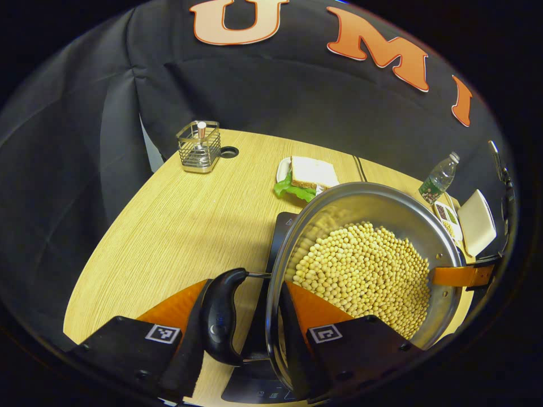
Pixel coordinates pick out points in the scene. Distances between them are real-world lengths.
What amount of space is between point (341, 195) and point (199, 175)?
1.093ft

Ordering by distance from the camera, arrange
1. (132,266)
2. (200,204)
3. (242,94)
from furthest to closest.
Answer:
(242,94)
(200,204)
(132,266)

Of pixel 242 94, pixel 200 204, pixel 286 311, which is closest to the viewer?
pixel 286 311

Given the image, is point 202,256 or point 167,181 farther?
point 167,181

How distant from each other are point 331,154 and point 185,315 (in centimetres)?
61.2

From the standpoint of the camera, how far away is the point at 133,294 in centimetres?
18.5

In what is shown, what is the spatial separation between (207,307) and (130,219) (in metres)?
0.303

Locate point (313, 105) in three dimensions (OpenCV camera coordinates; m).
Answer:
(0.144, -0.346, 0.483)

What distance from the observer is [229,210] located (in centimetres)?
33.9

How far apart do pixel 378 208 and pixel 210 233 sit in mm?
267

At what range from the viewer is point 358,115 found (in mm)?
450

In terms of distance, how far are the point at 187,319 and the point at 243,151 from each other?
48.8 cm

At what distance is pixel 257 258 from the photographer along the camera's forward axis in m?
0.277

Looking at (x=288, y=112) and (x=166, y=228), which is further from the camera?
(x=288, y=112)

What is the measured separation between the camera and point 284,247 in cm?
13.3

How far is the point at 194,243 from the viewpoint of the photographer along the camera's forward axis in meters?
0.276

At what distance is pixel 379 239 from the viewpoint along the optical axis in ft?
0.694

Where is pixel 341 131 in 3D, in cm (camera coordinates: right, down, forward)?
(24.0, -26.5, 52.2)

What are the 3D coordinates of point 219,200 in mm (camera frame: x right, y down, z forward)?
(-105, -6, 352)

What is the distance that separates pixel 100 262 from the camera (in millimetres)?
198

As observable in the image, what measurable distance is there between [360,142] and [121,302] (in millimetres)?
760

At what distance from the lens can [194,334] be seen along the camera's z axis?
0.205 feet

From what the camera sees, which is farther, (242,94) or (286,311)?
(242,94)
